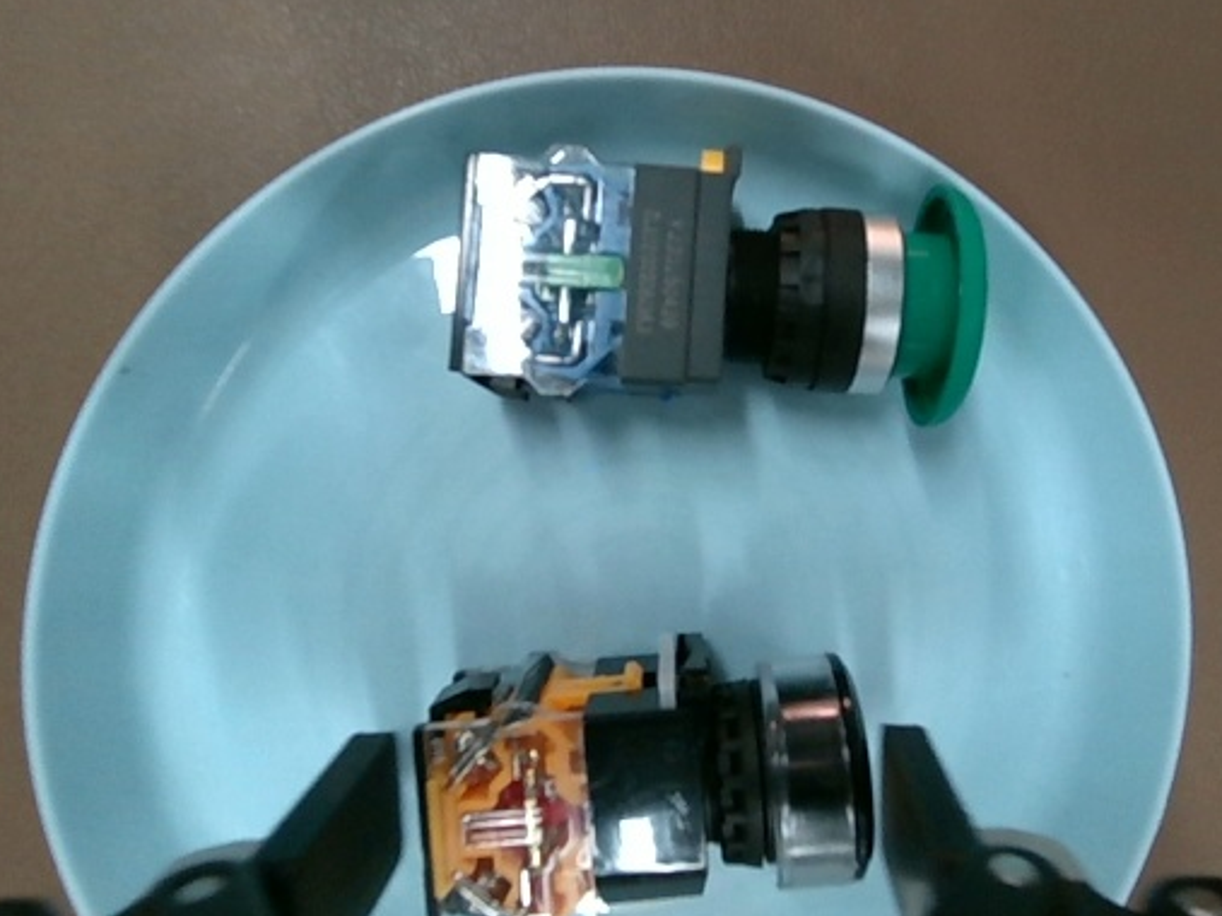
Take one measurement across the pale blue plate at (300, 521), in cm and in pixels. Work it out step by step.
Physical span ≈ 17.6 cm
Opposite edges: (49, 500), (1167, 476)
Span in the image = √((1167 - 49)² + (500 - 476)²) = 1118 px
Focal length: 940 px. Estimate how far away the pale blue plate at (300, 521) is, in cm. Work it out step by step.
Distance from the camera = focal length × physical span / span in the image = 940 × 17.6 / 1118 = 14.8 cm
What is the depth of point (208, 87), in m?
0.16
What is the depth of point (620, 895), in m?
0.14
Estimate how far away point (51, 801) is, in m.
0.14
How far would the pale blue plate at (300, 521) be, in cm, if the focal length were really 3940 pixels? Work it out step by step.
Distance from the camera = focal length × physical span / span in the image = 3940 × 17.6 / 1118 = 62.0 cm
